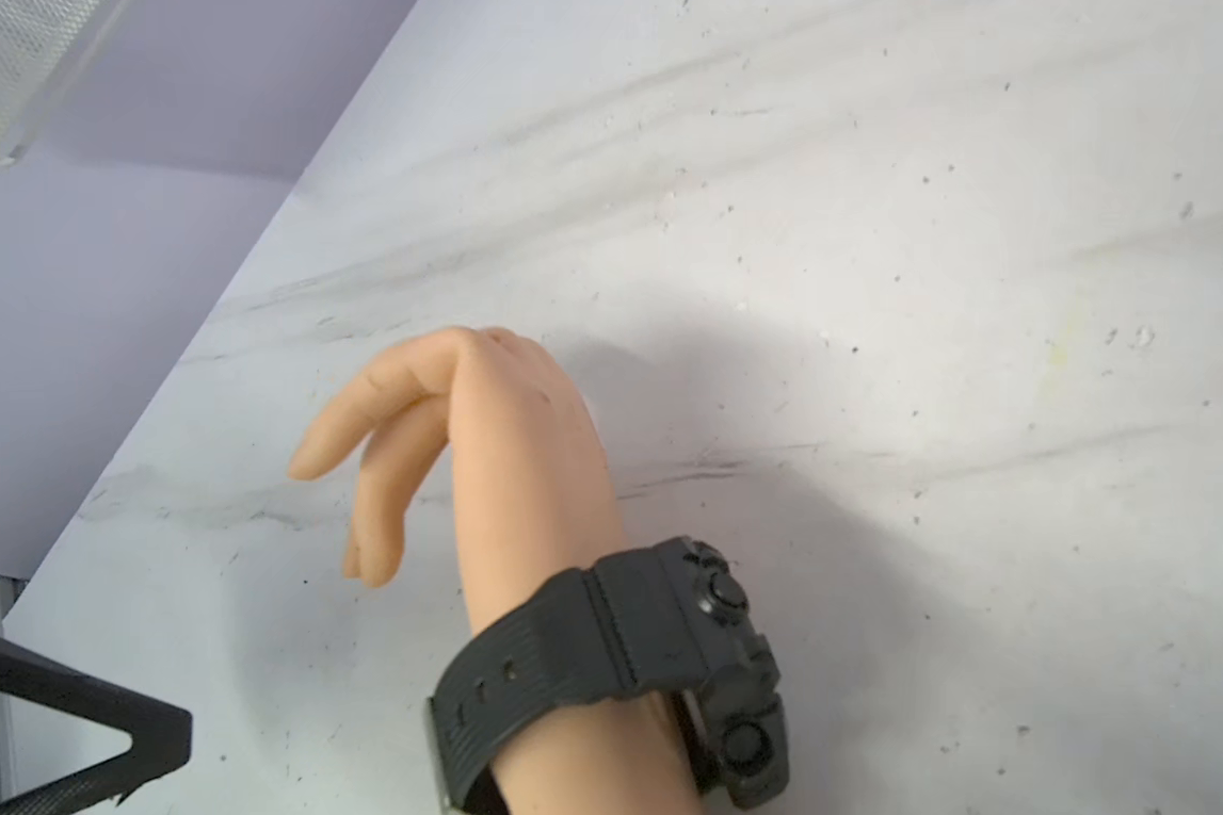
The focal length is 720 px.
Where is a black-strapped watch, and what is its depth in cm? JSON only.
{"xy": [639, 625], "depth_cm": 13.7}
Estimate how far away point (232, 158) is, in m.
0.520
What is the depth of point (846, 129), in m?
0.239
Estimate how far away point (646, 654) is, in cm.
13.4
